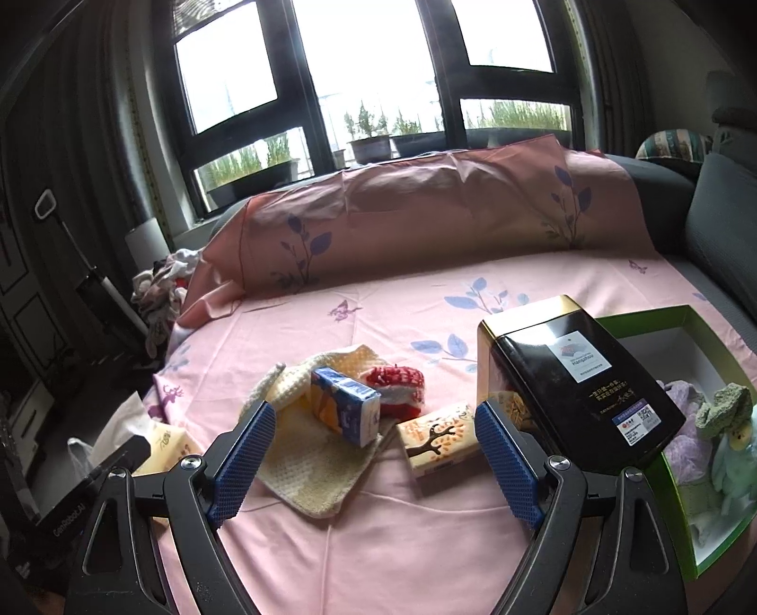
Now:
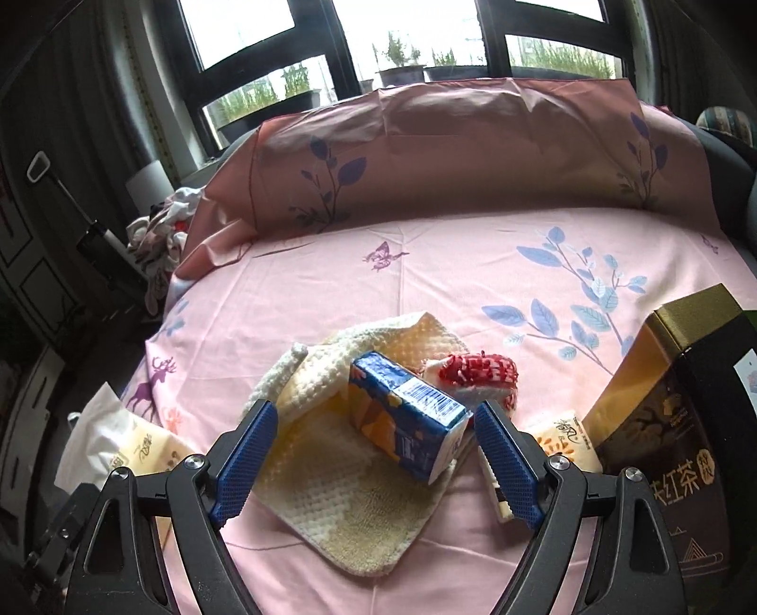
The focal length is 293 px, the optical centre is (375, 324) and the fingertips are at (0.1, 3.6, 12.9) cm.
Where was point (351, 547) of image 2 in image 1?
[312, 497]
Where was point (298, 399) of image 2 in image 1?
[279, 397]
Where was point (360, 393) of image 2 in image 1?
[317, 389]
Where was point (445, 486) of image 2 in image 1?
[373, 451]
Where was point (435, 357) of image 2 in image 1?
[367, 370]
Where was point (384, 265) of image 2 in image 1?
[343, 317]
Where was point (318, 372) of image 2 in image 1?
[292, 380]
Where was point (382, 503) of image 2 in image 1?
[333, 465]
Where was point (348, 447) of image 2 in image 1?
[312, 430]
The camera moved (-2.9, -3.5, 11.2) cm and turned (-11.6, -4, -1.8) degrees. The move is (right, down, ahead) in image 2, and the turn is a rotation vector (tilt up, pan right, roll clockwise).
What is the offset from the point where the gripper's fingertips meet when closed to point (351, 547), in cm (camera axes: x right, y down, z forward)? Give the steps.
In image 1: (312, 497)
Lens distortion: too large to triangulate
Depth ≈ 14.5 cm
Right of the camera ≈ -1.6 cm
Down from the camera ≈ 14.1 cm
Offset = (right, down, depth) - fingertips = (-1.6, 14.1, 14.5) - (0.1, 3.6, 12.9) = (-1.7, 10.5, 1.6) cm
Would the fingertips close on that exact spot? no
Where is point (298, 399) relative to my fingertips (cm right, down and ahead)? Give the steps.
In image 1: (279, 397)
Lens distortion: small
With the camera's turn undone = (279, 397) rotated by (11.6, 4, 1.8) degrees = (302, 333)
Shift in y = 333 - 399 = -66 px
Pixels from centre = 333 - 324 = 9 px
Depth = (focal length × move down - pixels from centre × move ahead) / shift = (293 × (-3.5) - 9 × 11.2) / (-66) = (-1025.5 - 100.8) / (-66) = -1126.3 / (-66) = 17.1 cm
Right of the camera ≈ -4.7 cm
Down from the camera ≈ 4.6 cm
Offset = (right, down, depth) - fingertips = (-4.7, 4.6, 17.1) - (0.1, 3.6, 12.9) = (-4.8, 1.0, 4.2) cm
Would the fingertips close on that exact spot? no
